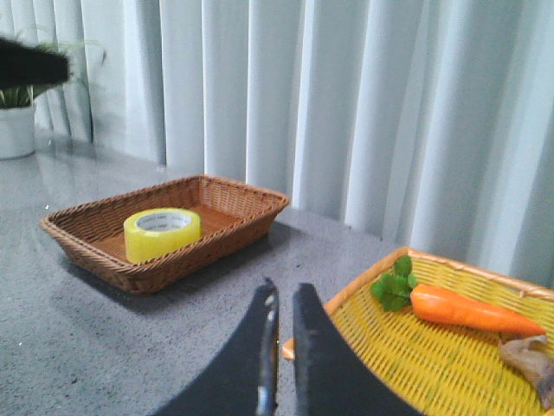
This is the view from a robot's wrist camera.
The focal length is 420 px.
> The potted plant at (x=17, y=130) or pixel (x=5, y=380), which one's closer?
I'd say pixel (x=5, y=380).
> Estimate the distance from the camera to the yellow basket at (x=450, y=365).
Depth: 452 mm.
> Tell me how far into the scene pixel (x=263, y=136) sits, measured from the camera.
I'd say 925 mm.
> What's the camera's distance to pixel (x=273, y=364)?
Estimated at 81 mm.
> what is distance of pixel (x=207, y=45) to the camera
That's 933 mm.
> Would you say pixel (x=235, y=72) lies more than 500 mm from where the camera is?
yes
